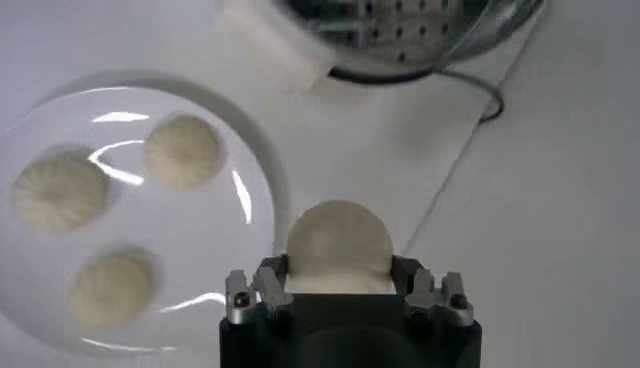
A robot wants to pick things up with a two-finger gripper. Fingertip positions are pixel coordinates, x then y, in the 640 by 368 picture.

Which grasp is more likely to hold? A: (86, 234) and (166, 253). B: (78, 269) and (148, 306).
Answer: B

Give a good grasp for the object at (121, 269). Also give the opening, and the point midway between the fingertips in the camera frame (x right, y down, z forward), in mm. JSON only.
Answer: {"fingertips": [[84, 264], [143, 313]], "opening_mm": 90, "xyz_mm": [-251, 125, 390]}

